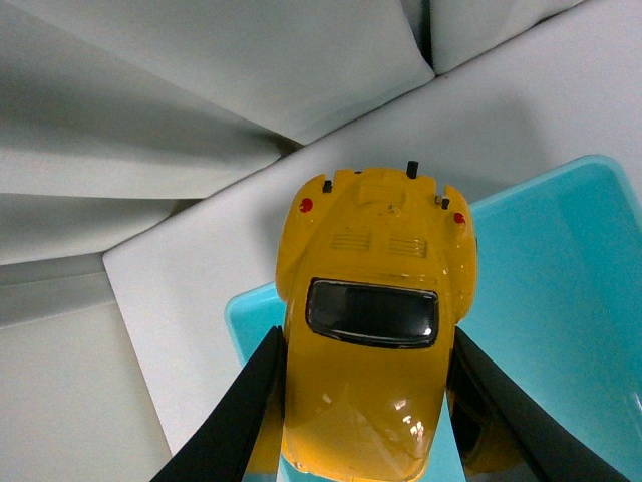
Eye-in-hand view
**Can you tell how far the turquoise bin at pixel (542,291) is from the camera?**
29.2cm

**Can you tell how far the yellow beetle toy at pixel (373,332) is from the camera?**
8.1cm

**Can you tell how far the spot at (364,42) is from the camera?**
18.4cm

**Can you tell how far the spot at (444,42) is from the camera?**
24.7cm

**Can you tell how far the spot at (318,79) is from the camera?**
20.2cm

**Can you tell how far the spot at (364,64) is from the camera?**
21.1cm

